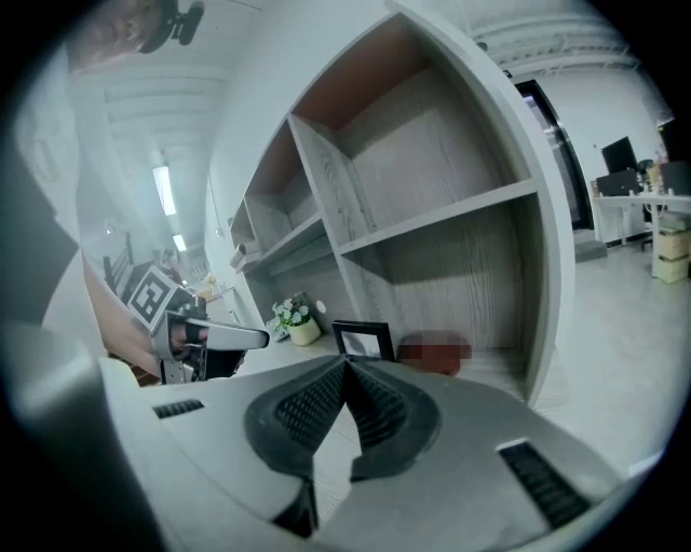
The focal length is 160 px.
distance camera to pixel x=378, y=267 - 32.7 centimetres
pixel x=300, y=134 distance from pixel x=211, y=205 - 210.0 centimetres
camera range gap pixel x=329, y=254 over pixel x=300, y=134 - 23.4 centimetres
